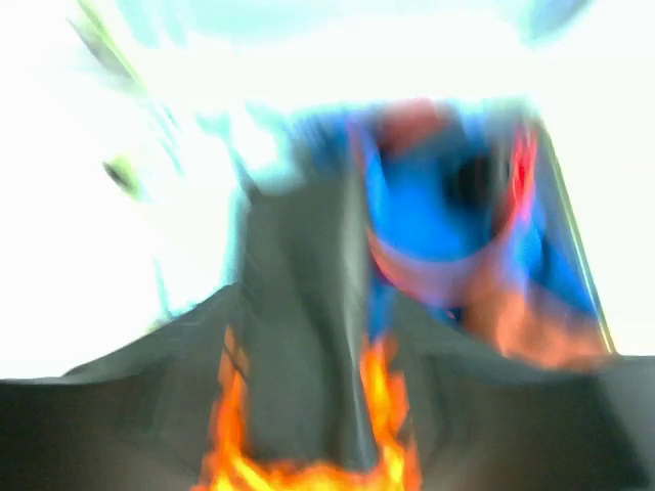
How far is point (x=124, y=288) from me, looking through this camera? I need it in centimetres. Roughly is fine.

41

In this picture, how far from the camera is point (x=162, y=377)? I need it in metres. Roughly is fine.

0.08

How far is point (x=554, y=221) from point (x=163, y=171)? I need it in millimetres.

432

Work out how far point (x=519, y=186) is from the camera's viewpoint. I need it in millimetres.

358

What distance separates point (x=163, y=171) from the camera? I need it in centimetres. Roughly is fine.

46

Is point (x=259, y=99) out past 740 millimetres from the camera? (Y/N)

N.

